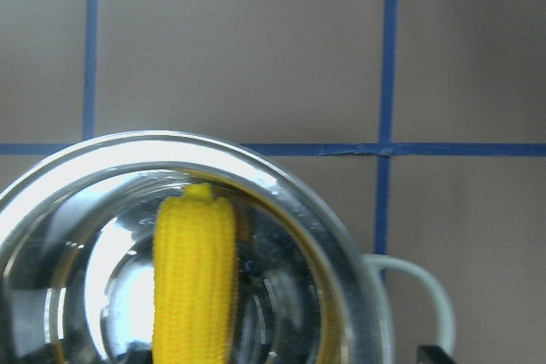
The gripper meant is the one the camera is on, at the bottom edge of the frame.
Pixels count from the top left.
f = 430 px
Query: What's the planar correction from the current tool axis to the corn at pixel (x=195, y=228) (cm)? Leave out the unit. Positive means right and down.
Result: [-4.5, -3.2]
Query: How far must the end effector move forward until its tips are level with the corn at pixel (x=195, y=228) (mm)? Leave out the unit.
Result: 101
